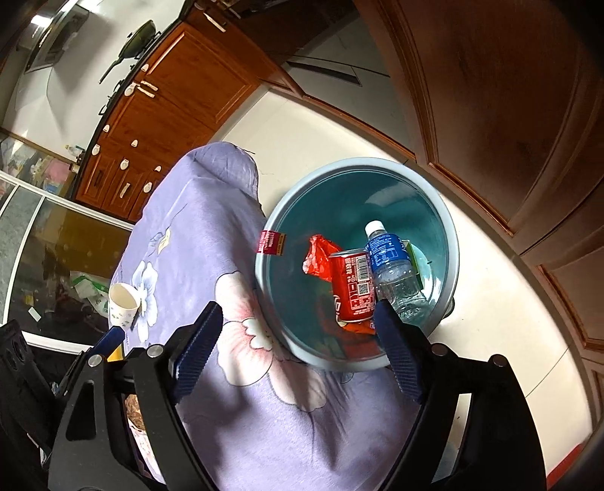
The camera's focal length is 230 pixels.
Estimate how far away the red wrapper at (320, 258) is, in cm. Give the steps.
Actual size ≈ 5.6 cm
Endpoints: (316, 276), (326, 239)
Size in pixels = √((326 − 316)² + (276 − 239)²) = 38 px
Depth = focal length × actual size / size in pixels = 230 × 5.6 / 38 = 33.9 cm
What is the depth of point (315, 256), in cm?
32.9
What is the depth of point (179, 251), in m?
0.311
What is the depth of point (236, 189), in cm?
40.6
